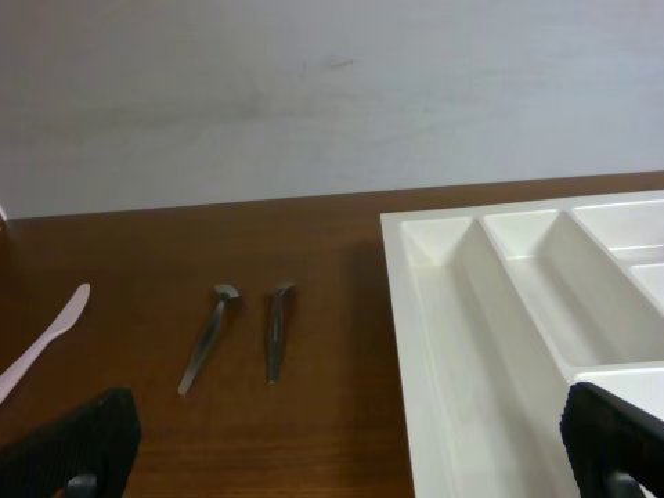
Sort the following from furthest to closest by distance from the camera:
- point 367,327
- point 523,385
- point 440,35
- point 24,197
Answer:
point 24,197 > point 440,35 > point 367,327 > point 523,385

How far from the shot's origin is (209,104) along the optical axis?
592 millimetres

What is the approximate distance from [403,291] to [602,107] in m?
0.429

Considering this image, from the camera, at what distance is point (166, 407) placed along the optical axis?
0.327 metres

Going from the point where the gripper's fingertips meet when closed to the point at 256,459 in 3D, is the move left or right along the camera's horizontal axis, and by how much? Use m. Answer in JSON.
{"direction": "left", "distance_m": 0.050}

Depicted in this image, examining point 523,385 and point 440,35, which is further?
point 440,35

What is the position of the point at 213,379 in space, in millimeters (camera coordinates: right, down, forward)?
(-90, 100, 346)

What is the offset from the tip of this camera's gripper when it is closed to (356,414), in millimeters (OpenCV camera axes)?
(13, 78, 207)

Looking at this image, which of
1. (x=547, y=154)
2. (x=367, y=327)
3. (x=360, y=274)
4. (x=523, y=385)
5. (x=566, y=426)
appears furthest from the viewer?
(x=547, y=154)

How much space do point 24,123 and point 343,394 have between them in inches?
23.14

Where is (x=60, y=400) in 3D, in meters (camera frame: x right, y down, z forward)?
(-0.205, 0.114, 0.347)

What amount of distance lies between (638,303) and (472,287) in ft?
0.446

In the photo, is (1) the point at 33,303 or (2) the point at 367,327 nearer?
(2) the point at 367,327

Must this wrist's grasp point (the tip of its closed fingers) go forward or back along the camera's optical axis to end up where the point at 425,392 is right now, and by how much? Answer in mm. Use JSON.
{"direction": "forward", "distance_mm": 153}

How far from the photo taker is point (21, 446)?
0.228 ft

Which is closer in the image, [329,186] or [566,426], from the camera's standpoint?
[566,426]

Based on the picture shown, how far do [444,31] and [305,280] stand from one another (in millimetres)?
344

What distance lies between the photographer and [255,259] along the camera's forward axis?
0.503 meters

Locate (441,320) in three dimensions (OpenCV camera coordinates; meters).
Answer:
(0.094, 0.061, 0.379)

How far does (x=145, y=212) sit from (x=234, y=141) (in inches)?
6.60

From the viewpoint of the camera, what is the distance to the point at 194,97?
0.590 metres

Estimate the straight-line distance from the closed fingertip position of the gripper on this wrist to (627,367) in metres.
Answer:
0.221

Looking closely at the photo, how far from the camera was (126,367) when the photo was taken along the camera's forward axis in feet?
1.213

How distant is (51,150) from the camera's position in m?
0.635

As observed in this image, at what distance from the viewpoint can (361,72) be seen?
56.1cm

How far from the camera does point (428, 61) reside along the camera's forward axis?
1.801 feet

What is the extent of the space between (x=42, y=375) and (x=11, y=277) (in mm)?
214
